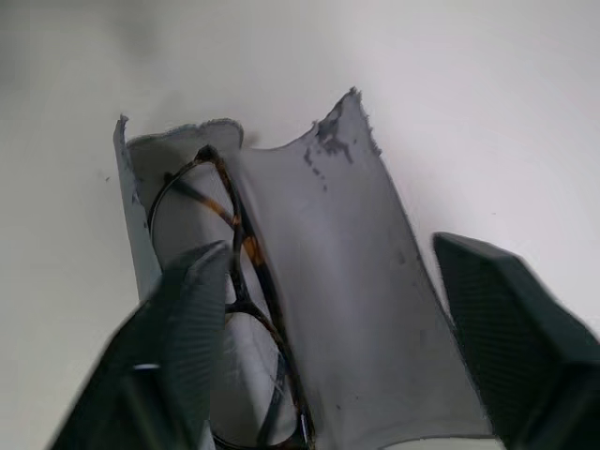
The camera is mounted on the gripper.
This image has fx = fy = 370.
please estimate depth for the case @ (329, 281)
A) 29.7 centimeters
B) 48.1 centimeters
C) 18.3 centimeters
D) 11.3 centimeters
C)

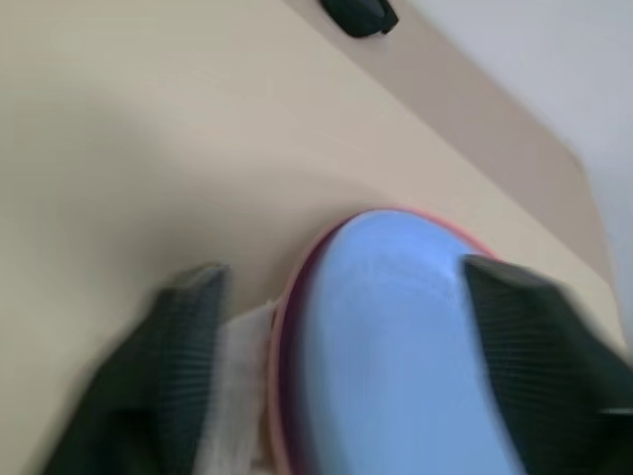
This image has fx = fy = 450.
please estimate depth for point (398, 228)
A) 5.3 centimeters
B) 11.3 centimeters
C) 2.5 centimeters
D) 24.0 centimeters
D)

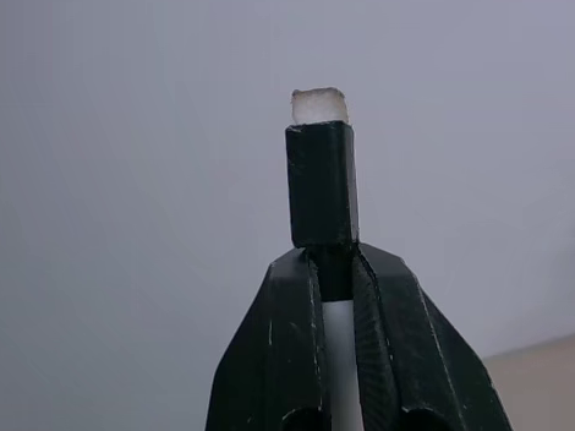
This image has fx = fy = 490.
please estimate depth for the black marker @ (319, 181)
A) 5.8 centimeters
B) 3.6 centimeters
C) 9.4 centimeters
C)

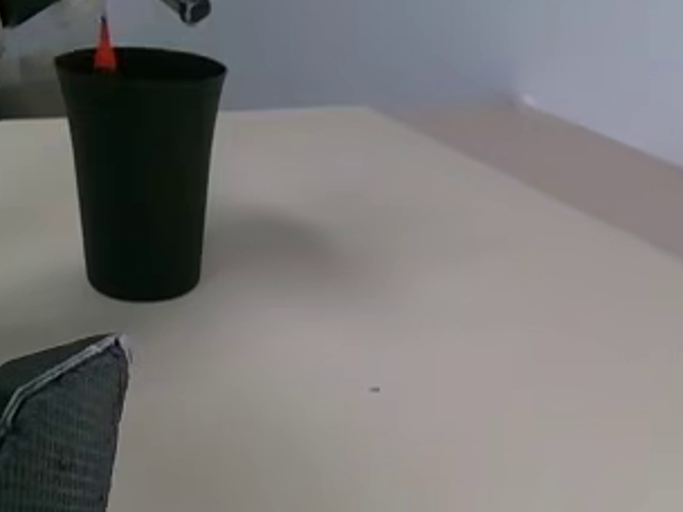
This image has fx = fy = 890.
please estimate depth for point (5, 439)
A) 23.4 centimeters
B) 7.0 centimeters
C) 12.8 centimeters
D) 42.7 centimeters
B)

